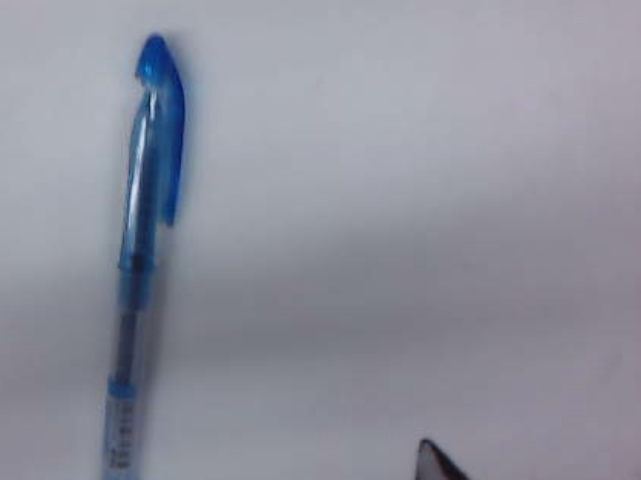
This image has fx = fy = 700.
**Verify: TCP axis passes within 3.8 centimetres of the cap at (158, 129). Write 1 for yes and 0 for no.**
1

